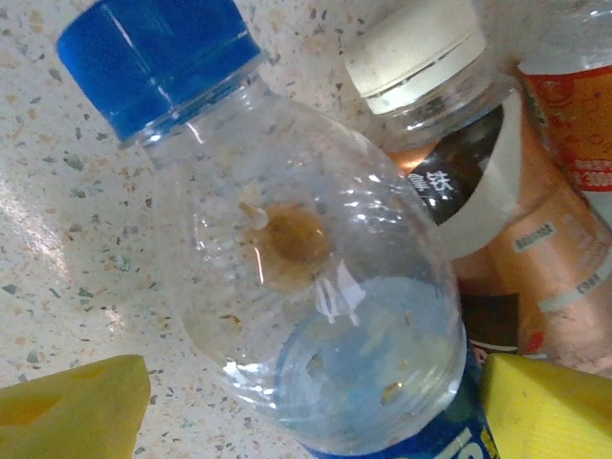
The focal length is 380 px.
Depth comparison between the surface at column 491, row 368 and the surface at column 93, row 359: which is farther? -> the surface at column 93, row 359
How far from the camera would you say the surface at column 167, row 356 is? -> approx. 12.2 centimetres
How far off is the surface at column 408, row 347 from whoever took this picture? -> approx. 7.9 centimetres
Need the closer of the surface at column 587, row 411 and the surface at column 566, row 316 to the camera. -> the surface at column 587, row 411
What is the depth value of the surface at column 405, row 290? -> approx. 8.0 centimetres
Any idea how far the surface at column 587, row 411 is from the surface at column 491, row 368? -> approx. 2.6 centimetres
